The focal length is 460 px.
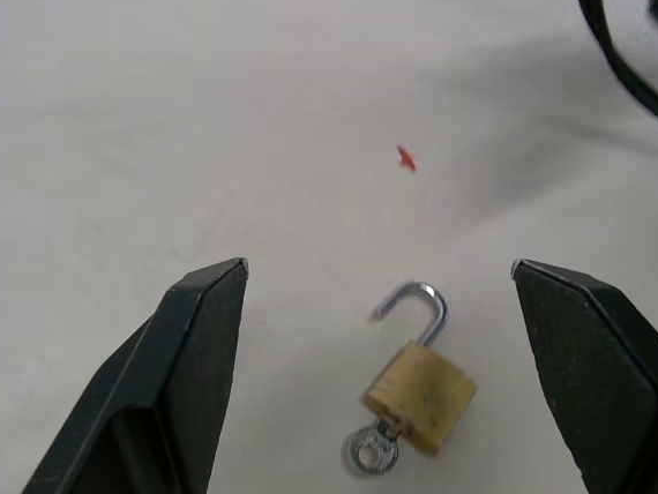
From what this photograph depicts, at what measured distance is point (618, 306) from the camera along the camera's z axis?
0.072 meters

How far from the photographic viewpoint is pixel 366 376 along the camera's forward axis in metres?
0.123

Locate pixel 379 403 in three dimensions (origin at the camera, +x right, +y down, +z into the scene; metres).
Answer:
(0.013, 0.041, 0.119)

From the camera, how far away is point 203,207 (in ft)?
0.494

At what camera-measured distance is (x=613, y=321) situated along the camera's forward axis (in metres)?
0.069

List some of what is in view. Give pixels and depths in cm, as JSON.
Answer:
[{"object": "brass padlock", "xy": [420, 391], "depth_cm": 12.2}]

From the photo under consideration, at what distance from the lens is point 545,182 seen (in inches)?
7.55

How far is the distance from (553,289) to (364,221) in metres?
0.083

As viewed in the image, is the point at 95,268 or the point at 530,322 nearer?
the point at 530,322

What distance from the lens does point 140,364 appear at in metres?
0.064

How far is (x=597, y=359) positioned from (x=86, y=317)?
118 mm

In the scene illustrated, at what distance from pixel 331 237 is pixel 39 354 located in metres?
0.088

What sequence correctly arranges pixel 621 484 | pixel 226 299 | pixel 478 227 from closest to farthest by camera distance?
pixel 621 484
pixel 226 299
pixel 478 227

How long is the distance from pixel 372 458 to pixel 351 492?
0.012 m

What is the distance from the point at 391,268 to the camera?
0.487 feet

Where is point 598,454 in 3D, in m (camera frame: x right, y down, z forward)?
(0.042, 0.032, 0.069)

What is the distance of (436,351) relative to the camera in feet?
0.433

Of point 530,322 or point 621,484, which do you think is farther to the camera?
point 530,322
